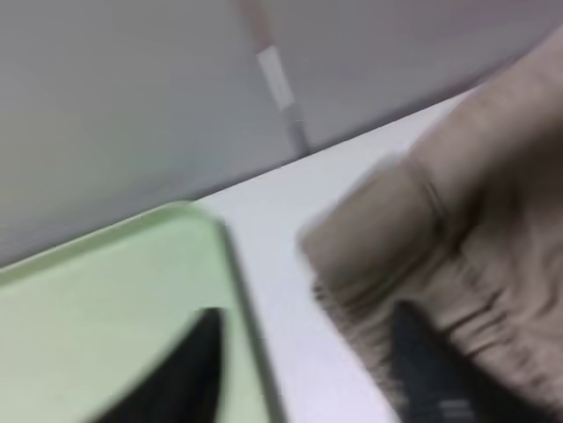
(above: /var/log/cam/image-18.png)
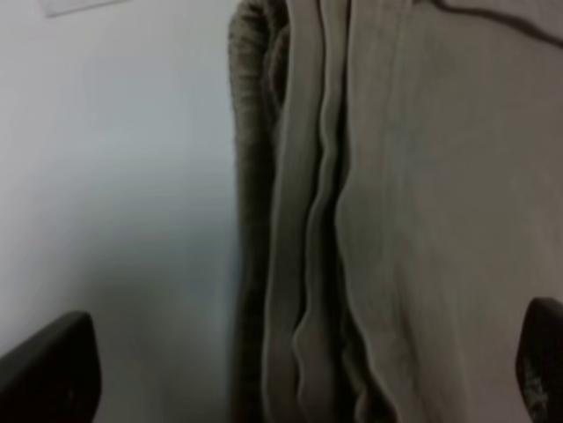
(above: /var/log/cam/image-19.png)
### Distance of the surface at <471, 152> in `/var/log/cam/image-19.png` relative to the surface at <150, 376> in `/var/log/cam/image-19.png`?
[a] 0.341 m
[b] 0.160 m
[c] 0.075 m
b

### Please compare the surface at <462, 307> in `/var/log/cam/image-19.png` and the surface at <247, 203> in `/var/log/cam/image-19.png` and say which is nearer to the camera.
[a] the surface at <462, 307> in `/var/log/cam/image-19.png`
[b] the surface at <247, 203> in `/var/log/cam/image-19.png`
b

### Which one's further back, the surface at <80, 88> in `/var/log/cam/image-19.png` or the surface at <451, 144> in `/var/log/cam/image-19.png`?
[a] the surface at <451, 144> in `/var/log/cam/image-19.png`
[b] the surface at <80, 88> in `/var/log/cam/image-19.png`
a

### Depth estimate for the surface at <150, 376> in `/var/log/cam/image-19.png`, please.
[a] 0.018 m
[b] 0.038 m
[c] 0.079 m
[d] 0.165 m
d

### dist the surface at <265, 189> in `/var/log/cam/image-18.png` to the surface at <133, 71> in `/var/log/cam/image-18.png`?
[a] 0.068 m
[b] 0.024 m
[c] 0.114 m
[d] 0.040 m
c

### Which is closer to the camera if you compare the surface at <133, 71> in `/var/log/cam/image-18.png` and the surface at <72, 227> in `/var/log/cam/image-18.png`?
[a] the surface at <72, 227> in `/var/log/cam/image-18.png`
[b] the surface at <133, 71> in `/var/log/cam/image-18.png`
b

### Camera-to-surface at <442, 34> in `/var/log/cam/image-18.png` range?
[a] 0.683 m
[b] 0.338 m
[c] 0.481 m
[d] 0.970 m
b

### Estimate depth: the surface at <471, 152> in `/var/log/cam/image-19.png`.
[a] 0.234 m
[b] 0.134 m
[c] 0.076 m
a

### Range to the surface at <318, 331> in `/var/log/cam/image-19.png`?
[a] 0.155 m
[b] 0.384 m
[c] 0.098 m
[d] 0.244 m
a

